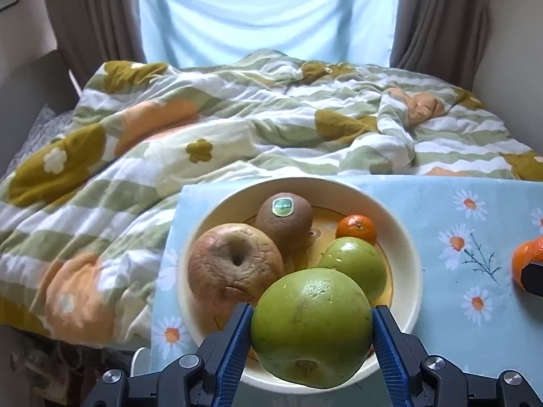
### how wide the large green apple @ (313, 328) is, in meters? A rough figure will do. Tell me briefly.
About 0.05 metres, judging by the image.

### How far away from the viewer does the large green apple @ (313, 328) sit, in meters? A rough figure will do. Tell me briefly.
It's 0.09 metres away.

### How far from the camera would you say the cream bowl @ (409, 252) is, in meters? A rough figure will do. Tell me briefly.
0.22 metres.

